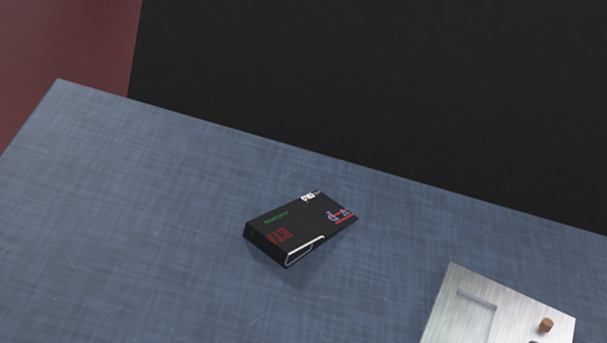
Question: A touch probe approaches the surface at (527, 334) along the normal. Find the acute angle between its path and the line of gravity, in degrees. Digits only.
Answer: 0

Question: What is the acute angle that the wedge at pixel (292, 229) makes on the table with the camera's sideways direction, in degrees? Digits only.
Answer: 52

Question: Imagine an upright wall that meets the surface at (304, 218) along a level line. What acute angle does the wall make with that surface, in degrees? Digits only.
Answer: 82

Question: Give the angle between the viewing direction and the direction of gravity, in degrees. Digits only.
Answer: 54

